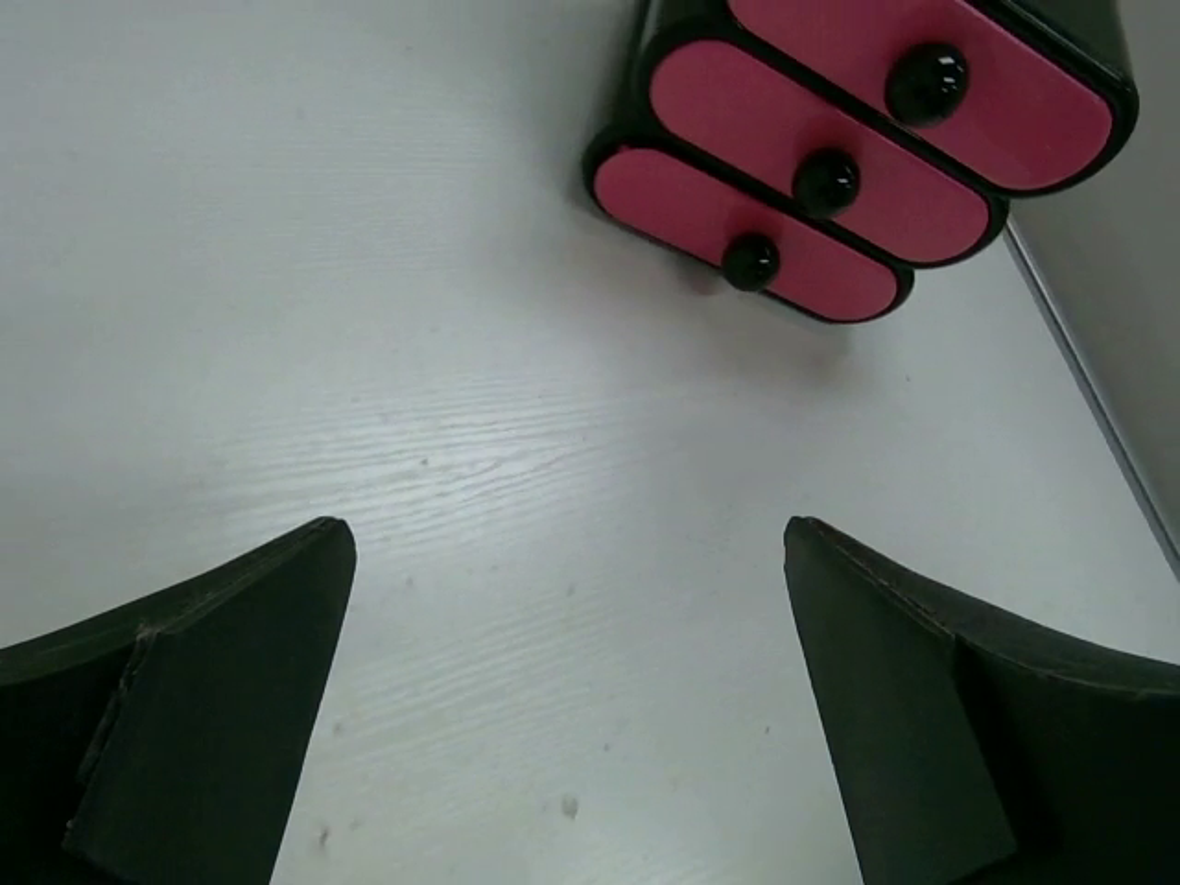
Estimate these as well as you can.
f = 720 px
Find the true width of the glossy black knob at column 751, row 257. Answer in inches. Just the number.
1.1
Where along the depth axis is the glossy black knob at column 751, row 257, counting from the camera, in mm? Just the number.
364
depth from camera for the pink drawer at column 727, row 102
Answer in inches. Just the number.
12.1
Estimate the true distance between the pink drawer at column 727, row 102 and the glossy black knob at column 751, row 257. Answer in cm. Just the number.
8.0
